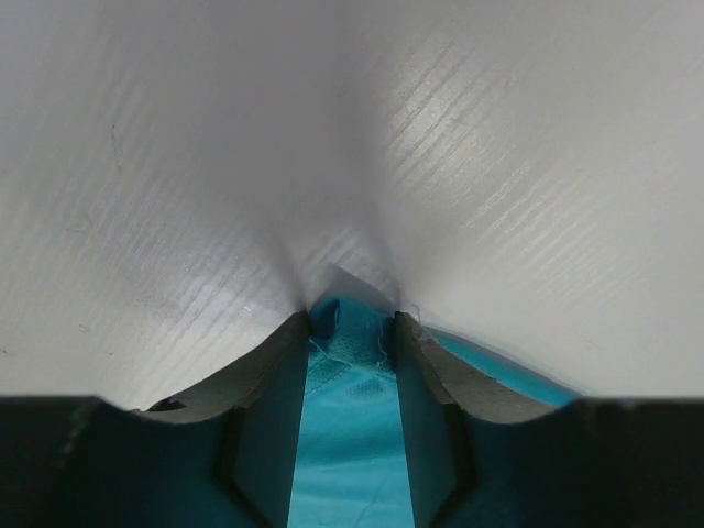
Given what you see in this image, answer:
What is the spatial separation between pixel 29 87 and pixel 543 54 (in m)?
0.115

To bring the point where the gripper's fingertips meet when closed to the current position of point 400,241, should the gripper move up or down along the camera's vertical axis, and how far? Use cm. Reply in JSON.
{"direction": "up", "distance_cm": 2.7}

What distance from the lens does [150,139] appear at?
0.104 m

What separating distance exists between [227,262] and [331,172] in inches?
1.71

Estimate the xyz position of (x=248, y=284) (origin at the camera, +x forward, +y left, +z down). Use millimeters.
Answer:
(140, 34, 3)

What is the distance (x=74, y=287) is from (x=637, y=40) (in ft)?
0.542

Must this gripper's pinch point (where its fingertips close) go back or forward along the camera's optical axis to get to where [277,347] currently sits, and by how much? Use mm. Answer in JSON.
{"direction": "back", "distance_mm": 40}

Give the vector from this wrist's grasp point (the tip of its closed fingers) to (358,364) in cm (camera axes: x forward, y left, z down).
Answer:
(-0.7, -0.3, 1.2)

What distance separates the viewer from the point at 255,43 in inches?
3.68

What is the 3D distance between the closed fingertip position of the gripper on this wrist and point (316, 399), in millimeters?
40

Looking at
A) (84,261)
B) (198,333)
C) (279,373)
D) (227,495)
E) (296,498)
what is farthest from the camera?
(296,498)

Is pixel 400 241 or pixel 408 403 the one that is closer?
pixel 408 403

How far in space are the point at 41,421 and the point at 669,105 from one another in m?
0.141

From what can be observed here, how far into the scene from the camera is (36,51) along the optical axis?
0.091 m

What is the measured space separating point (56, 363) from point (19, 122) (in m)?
0.094

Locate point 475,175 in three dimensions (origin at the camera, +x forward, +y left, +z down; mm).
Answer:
(118, -33, -27)

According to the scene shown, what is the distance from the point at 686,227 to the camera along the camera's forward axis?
0.135 meters

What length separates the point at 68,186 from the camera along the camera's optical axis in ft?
0.361

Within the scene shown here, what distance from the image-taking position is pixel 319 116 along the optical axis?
0.104 metres

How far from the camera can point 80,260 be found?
0.414 ft

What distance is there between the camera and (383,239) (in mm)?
131

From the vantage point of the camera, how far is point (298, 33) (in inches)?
3.64

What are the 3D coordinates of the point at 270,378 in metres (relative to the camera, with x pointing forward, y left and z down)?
(0.089, 0.017, 0.021)

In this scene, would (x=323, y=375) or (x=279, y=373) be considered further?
(x=323, y=375)

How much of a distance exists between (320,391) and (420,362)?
76 millimetres

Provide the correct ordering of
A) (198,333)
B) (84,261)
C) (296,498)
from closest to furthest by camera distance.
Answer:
(84,261), (198,333), (296,498)

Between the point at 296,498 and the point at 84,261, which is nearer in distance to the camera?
the point at 84,261
